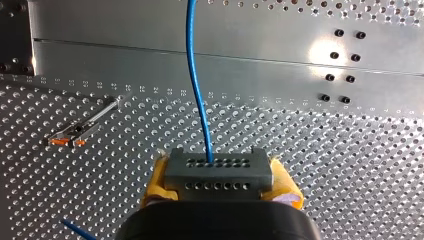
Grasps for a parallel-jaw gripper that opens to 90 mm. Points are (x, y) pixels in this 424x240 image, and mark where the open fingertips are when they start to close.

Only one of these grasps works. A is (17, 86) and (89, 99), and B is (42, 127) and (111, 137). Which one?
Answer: B

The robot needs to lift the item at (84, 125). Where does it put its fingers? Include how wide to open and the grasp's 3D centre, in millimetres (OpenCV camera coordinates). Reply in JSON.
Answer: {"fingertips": [[45, 131], [108, 132]], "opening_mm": 65, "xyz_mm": [-143, 4, 318]}

